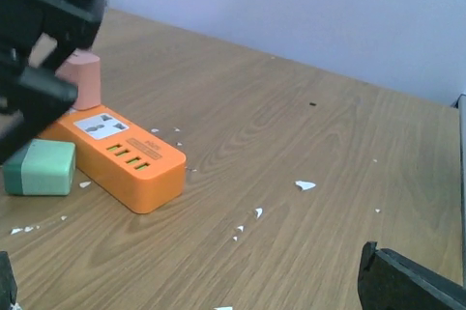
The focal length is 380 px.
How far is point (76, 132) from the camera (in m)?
0.297
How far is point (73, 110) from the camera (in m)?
0.326
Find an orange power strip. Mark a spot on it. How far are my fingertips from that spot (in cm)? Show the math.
Where the fingertips would meet: pixel (187, 276), depth ≈ 9.5 cm
Orange power strip: pixel (131, 162), depth ≈ 27.1 cm
Ahead = object depth - fingertip depth = 27.1 - 9.5 = 17.6 cm
Right of the fingertips ≈ -3.9 cm
Down from the fingertips ≈ -1.8 cm
Straight-line distance = √(ahead² + right² + down²) = √(17.6² + (-3.9)² + (-1.8)²) = 18.1 cm
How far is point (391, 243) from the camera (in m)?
0.274
